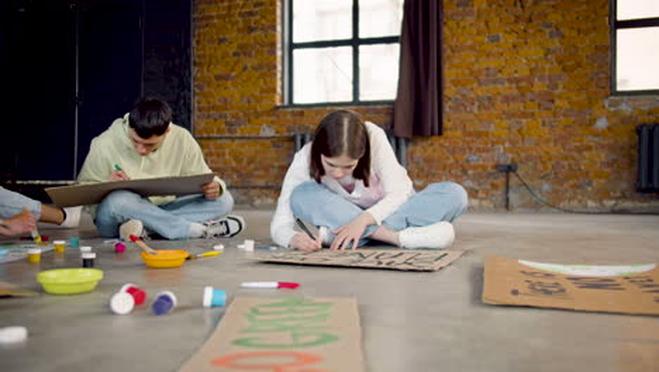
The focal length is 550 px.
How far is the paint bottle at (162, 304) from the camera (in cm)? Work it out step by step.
Edge pixels: (152, 303), (177, 303)
Real size parallel to the image plane: about 5.0 cm
Apparent size = 177 - 152 = 25 px
Distance from the camera = focal length * real size / apparent size = 550 * 5.0 / 25 = 110.0 cm
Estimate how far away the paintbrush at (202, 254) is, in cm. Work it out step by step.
Edge pixels: (187, 257), (221, 251)
Real size parallel to the image plane: about 12.1 cm
Apparent size = sqrt((221 - 187)^2 + (257 - 251)^2) = 35 px
Distance from the camera = focal length * real size / apparent size = 550 * 12.1 / 35 = 190.1 cm
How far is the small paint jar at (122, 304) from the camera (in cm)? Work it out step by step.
Edge pixels: (109, 303), (135, 303)
Real size parallel to the image plane: about 5.2 cm
Apparent size = 135 - 109 = 26 px
Distance from the camera = focal length * real size / apparent size = 550 * 5.2 / 26 = 110.0 cm
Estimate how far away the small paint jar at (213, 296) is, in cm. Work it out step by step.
Edge pixels: (202, 296), (227, 296)
Real size parallel to the image plane: about 5.2 cm
Apparent size = 227 - 202 = 25 px
Distance from the camera = focal length * real size / apparent size = 550 * 5.2 / 25 = 114.4 cm
